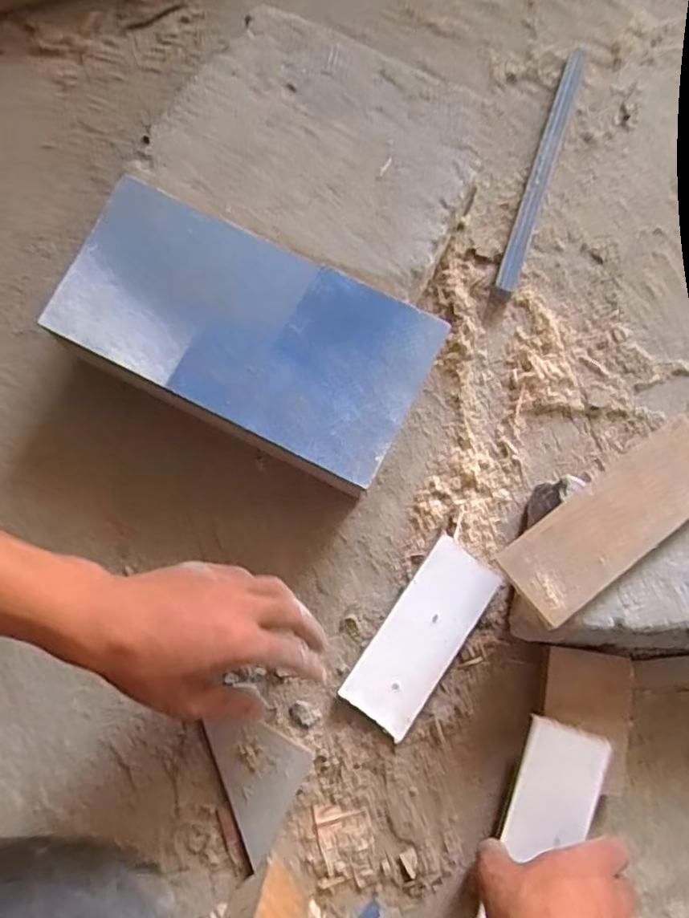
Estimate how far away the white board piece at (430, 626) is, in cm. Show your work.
Edge pixels: (475, 558), (370, 719)
True size ≈ 14.6 cm
Size in pixels = √((475 − 370)² + (719 − 558)²) = 192 px
Focal length ≈ 610 px
Depth = focal length × true size ÷ size in pixels = 610 × 14.6 ÷ 192 = 46.4 cm
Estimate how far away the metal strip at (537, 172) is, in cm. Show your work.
Edge pixels: (581, 49), (502, 296)
True size ≈ 23.4 cm
Size in pixels = √((581 − 502)² + (296 − 49)²) = 259 px
Depth = focal length × true size ÷ size in pixels = 610 × 23.4 ÷ 259 = 55.1 cm
